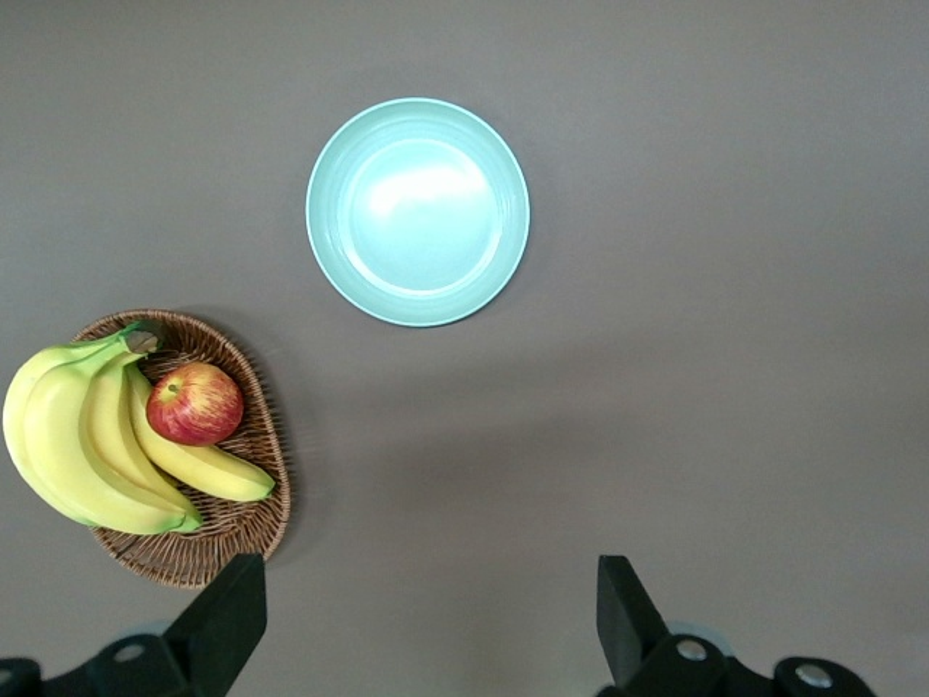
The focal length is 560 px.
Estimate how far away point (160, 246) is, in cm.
52.4
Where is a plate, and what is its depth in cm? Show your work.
Position in the image: (417, 196)
Opposite edges: (418, 98), (418, 325)
Span in pixels = 325 - 98 = 227 px
True span ≈ 19.8 cm
Distance = focal length * true span / span in pixels = 560 * 19.8 / 227 = 48.8 cm
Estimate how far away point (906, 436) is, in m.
0.56
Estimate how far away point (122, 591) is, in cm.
58.5
